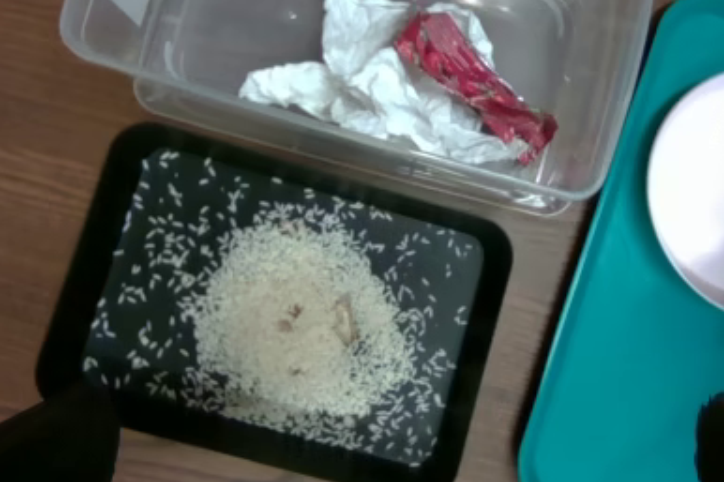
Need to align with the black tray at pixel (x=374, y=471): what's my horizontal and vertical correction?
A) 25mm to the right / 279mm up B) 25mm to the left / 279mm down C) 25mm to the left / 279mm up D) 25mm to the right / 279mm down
B
